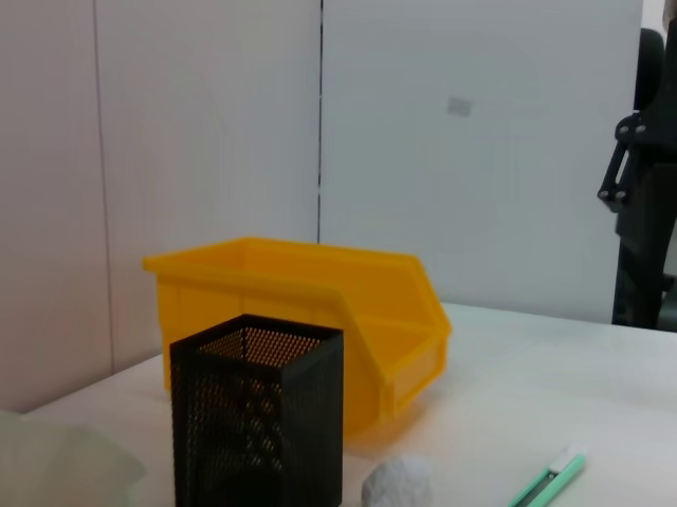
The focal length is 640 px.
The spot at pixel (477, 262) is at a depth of 84.9 centimetres.
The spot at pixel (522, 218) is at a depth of 82.0 centimetres.
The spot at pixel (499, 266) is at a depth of 84.0 centimetres.
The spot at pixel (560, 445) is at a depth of 47.1 centimetres.
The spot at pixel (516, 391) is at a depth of 56.8 centimetres.
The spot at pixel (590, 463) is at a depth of 44.6 centimetres.
